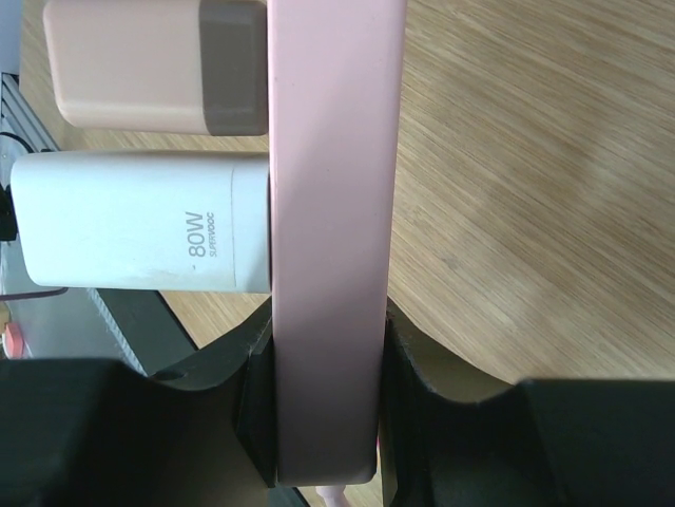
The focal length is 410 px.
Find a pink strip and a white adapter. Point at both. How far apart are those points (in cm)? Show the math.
Pink strip: pixel (335, 50), depth ≈ 8.4 cm
White adapter: pixel (160, 221), depth ≈ 9.7 cm
Difference in the image plane ≈ 5.3 cm
Depth difference = 9.7 − 8.4 = 1.3 cm
Straight-line distance = √(difference in the image plane² + depth difference²) = √(5.3² + 1.3²) = 5.5 cm
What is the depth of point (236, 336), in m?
0.098
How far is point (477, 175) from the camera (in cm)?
21.2
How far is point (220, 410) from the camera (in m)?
0.062
